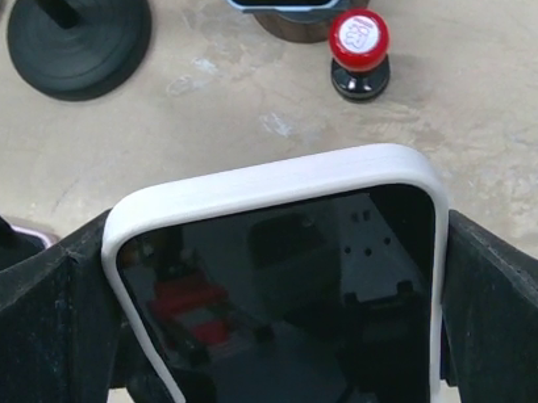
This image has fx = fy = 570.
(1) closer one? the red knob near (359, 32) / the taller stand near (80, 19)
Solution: The red knob
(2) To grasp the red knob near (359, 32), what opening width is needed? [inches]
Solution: Approximately 1.3 inches
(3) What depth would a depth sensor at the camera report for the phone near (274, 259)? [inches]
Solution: Approximately 4.8 inches
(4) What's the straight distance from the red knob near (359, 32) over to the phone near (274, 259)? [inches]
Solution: Approximately 9.2 inches
